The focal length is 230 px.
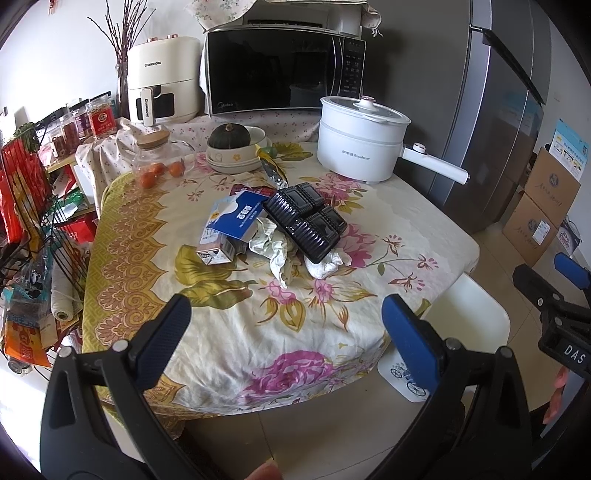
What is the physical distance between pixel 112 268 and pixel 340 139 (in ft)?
1.745

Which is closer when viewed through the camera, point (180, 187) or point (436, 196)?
point (180, 187)

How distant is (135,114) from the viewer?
0.522 metres

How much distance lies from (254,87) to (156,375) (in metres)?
0.622

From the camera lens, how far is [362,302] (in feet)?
0.954

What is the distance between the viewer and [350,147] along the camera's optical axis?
0.470 meters

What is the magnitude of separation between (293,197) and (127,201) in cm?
41.1

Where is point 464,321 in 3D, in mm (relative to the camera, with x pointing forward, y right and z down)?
(398, 439, 218)

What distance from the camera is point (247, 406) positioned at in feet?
0.820

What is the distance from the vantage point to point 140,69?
0.420m

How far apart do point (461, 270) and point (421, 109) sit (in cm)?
51.3

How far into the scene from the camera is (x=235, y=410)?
0.249 meters

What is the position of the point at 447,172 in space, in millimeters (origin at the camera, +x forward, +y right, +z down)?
(459, 414, -153)

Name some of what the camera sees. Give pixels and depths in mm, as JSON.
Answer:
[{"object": "bowl", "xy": [236, 161], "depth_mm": 491}]

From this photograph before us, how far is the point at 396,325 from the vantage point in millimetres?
94

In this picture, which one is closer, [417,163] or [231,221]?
[231,221]

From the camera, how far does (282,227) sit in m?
0.299

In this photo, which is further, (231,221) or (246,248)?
(246,248)
